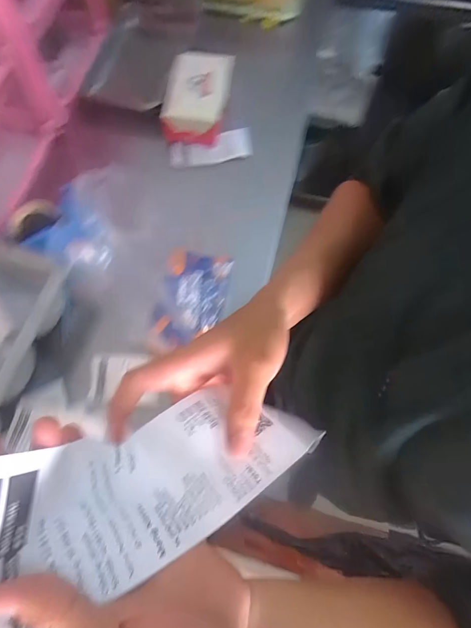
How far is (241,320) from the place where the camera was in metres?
0.23

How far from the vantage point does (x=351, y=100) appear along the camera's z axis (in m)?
1.22

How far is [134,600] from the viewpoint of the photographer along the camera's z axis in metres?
0.12

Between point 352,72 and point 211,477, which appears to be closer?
point 211,477

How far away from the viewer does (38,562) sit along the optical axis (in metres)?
0.12

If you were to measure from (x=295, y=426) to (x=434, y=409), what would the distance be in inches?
3.40

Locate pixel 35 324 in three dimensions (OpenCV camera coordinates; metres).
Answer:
(-0.335, 0.020, 0.515)

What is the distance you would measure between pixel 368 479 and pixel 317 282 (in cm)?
17.3

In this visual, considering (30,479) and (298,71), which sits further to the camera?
(298,71)

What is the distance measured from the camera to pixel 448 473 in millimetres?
205

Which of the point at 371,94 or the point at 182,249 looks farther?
the point at 371,94

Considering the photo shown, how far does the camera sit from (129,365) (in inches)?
20.82

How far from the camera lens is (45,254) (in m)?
0.55

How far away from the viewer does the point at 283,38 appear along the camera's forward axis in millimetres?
920

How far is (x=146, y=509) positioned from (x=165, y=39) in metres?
1.04

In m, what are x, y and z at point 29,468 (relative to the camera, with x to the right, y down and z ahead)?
(-0.087, 0.065, 0.122)

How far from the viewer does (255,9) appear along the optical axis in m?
0.84

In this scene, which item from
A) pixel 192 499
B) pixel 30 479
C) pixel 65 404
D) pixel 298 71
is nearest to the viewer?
pixel 30 479

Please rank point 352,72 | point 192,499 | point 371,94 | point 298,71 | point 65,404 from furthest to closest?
point 352,72 > point 371,94 > point 298,71 > point 65,404 > point 192,499

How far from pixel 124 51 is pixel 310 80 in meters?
0.48

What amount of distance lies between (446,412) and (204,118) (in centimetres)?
70.8

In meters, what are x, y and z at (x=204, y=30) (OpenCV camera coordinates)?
(-0.087, -0.699, 0.906)

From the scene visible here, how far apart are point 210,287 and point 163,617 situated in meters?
0.46
